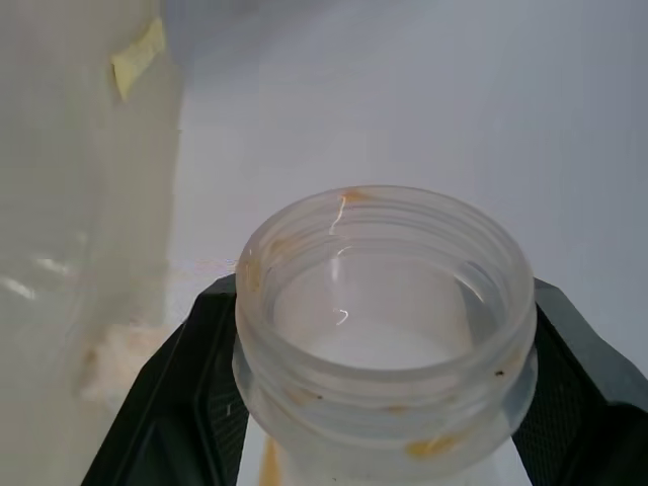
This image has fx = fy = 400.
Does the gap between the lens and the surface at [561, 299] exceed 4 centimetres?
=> yes
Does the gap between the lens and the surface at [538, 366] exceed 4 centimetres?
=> yes
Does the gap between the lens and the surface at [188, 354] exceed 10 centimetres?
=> no
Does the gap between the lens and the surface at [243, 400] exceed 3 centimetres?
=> yes
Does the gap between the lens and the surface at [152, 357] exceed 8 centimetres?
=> no
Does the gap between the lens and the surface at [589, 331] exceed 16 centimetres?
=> no
